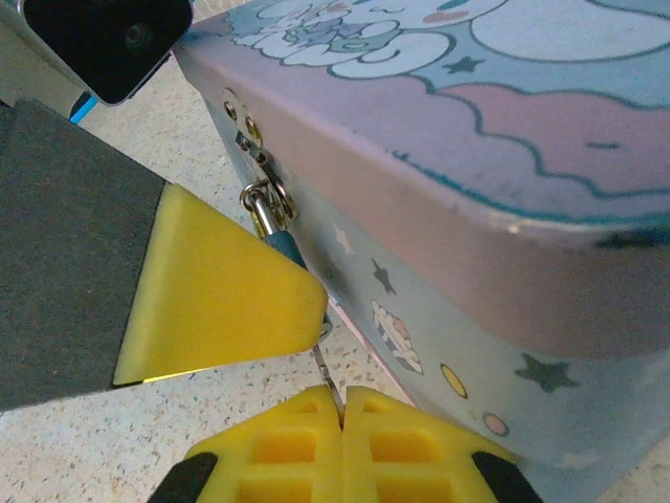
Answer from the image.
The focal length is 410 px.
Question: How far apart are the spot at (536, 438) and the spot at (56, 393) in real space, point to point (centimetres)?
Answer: About 7.5 cm

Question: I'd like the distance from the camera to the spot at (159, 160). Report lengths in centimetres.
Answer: About 35.2 cm

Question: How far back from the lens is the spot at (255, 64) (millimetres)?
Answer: About 92 mm

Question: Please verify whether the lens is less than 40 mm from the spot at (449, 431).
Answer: No

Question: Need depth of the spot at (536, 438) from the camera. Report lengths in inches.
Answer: About 2.4 in

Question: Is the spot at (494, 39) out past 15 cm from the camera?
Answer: No

